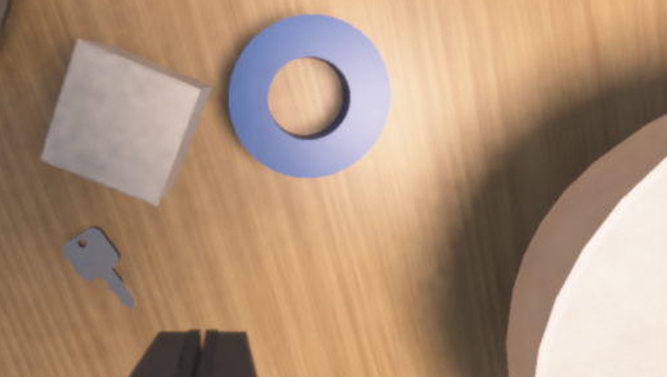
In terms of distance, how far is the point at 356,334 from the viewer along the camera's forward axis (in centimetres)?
24.4

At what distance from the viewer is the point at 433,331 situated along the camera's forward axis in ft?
0.82

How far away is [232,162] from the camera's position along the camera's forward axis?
0.22m

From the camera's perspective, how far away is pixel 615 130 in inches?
9.39

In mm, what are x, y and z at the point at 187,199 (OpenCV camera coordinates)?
(-66, 5, 218)

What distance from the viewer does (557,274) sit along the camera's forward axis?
16.6cm

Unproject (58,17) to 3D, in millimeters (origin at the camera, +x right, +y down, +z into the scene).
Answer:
(-114, -71, 194)

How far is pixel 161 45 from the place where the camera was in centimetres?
20.3

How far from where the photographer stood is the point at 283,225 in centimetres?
22.7

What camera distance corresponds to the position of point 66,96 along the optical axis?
0.526 ft
